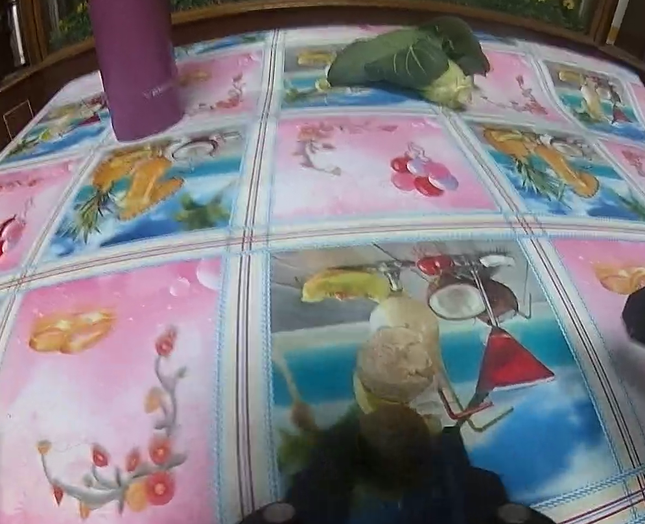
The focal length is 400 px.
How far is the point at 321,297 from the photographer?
0.165 metres

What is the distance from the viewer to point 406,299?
6.40 inches

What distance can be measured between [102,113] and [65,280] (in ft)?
0.803

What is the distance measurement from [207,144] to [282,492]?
0.760 feet

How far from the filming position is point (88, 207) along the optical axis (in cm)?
22.8

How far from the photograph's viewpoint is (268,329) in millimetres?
155

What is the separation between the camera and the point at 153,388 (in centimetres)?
13.8

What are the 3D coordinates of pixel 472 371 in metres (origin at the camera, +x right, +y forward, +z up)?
(0.056, 0.137, -0.040)

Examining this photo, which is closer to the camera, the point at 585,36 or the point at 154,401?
the point at 154,401

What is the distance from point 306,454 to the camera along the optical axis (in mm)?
119

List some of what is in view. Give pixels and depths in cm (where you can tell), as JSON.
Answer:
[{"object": "darker small fruit", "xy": [395, 434], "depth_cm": 10.8}, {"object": "brown round fruit", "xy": [399, 367], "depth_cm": 12.4}, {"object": "leafy green vegetable", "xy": [408, 61], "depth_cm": 30.2}, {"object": "tall purple bottle", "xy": [132, 19]}, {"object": "patterned tablecloth", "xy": [109, 388], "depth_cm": 13.8}]

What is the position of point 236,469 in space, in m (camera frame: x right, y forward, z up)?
(-0.030, 0.116, -0.065)

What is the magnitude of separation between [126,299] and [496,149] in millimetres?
252

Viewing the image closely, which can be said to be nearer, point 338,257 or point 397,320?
point 397,320

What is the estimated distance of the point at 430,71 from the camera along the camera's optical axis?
0.295 metres

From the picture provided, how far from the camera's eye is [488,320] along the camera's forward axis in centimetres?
15.4

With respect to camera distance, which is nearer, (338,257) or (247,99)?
(338,257)

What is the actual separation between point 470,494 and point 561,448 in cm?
6.4
